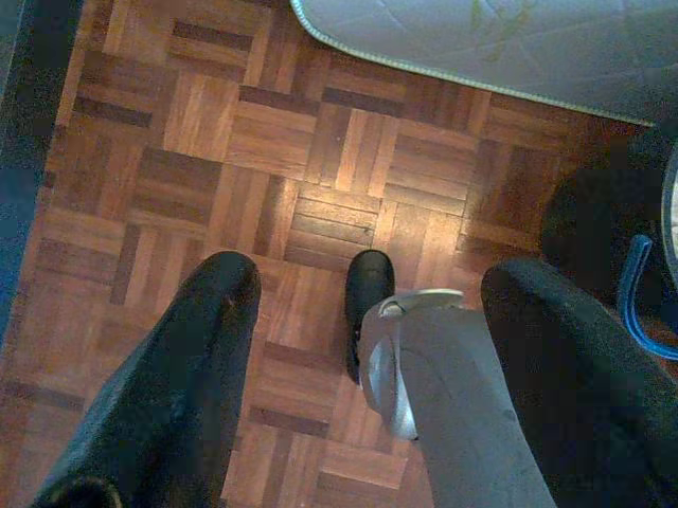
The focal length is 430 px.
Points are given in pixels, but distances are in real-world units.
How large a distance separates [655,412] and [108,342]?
2.395 feet

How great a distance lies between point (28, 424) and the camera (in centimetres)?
66.6

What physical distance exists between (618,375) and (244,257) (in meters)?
0.074

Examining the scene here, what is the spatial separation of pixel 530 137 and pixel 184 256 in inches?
21.71

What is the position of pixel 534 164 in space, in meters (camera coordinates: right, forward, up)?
(0.292, 0.643, 0.135)

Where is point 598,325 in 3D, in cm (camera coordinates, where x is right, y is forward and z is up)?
(4.2, 7.0, -1.2)

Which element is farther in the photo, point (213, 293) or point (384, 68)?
point (384, 68)

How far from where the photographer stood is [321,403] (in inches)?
25.75

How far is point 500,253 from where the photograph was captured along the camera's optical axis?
644mm

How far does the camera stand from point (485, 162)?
0.644 m

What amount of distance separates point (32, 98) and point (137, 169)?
0.537 ft

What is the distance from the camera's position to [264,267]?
2.134 feet

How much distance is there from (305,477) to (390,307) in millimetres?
395

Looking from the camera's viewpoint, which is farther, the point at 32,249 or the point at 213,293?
the point at 32,249

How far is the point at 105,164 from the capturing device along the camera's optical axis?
0.655m

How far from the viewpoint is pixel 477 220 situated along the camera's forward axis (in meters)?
0.645

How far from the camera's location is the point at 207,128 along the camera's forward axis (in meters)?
0.650

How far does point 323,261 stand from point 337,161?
15.3 cm

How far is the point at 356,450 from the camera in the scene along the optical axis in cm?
65.4

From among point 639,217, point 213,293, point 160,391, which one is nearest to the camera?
point 160,391

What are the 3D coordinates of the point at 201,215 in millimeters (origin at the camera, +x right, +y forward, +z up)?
(-209, 652, 59)

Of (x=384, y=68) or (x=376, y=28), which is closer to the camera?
(x=376, y=28)

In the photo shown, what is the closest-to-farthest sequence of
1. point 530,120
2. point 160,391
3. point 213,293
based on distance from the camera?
point 160,391
point 213,293
point 530,120
